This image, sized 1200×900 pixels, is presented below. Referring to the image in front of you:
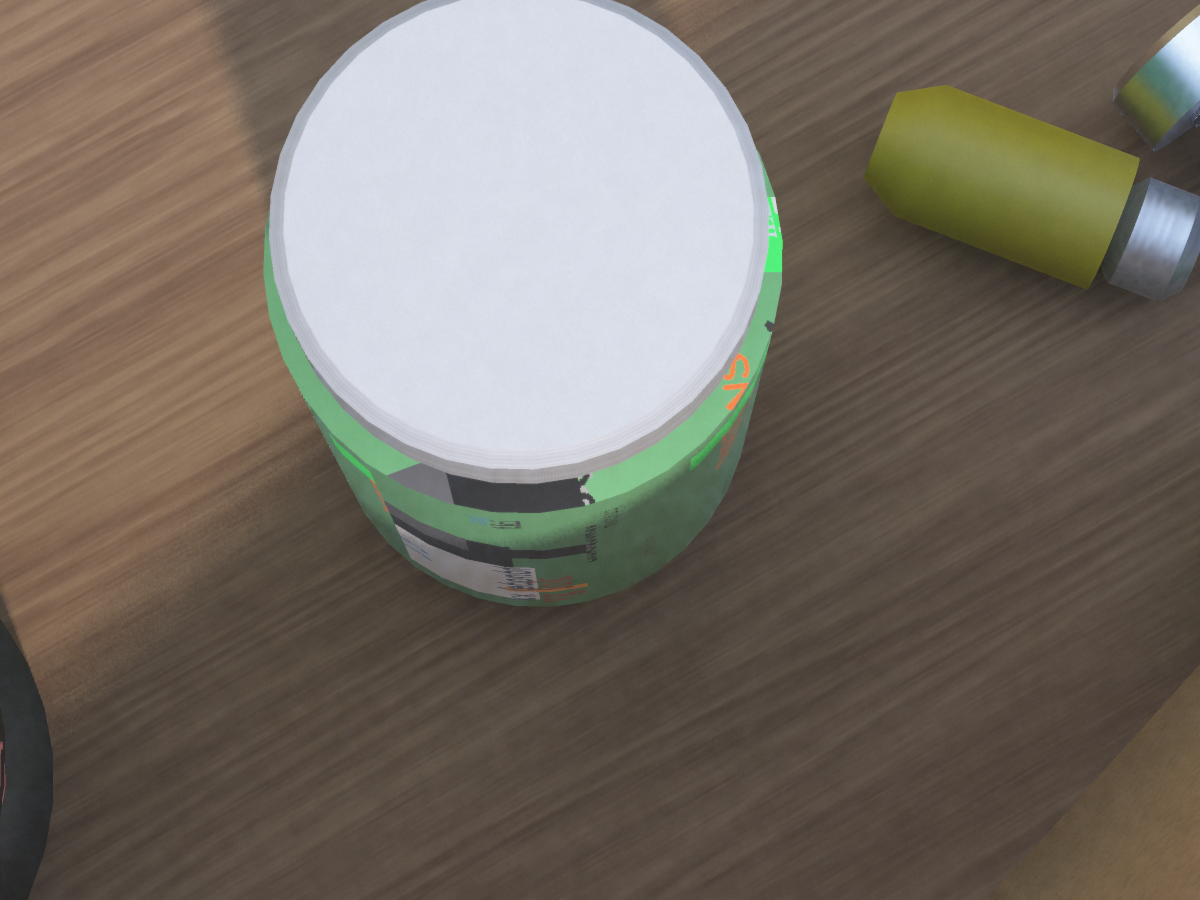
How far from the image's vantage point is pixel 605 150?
0.377m

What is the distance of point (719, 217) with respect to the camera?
37.5 centimetres

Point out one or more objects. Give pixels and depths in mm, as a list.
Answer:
- jar [526, 289]: 374 mm

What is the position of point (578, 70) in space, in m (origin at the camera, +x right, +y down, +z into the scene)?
(-0.003, -0.047, 0.379)

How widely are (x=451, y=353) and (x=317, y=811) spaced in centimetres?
13.8

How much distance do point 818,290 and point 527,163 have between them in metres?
0.134

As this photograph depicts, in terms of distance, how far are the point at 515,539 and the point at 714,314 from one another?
56mm

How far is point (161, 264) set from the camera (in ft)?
1.653

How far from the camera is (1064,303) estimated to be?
0.502m

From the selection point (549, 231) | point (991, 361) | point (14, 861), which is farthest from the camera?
point (991, 361)

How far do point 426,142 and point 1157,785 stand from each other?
0.419 feet

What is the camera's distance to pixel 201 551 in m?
0.496

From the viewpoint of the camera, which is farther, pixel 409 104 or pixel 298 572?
pixel 298 572

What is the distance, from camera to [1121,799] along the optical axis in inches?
16.83

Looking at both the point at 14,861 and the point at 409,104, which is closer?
the point at 409,104

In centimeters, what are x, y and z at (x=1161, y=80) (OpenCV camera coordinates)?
(8.9, -5.8, 48.2)

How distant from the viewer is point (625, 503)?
39.9cm

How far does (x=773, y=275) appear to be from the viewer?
0.393m
